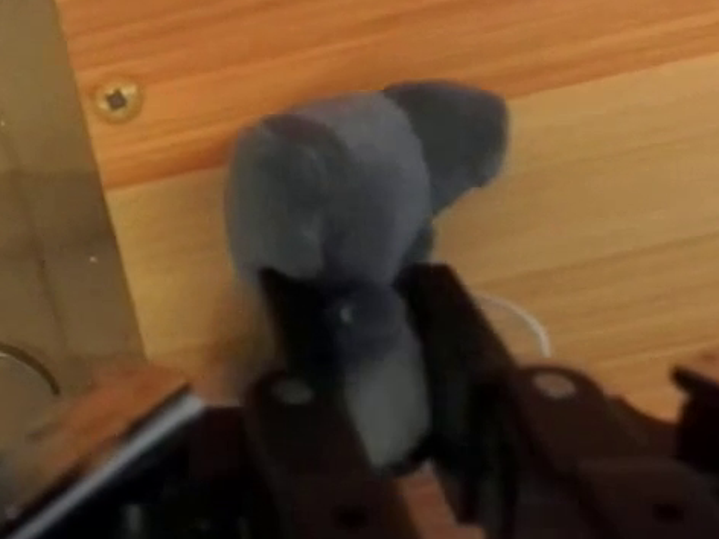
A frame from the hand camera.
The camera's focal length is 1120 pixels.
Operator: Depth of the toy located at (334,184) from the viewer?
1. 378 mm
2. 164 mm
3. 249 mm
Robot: 2. 164 mm
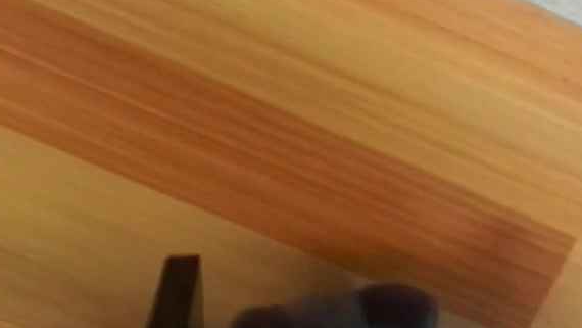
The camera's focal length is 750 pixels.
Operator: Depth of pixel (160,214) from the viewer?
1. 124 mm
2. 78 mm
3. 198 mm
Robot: 3. 198 mm
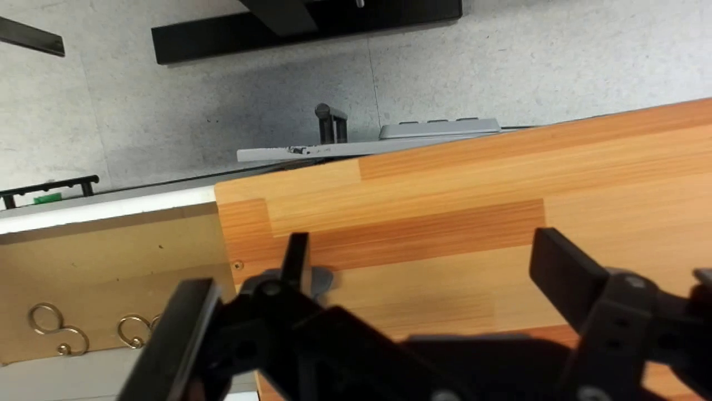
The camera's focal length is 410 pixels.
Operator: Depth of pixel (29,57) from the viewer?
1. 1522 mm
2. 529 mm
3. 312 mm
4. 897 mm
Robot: 4. 897 mm
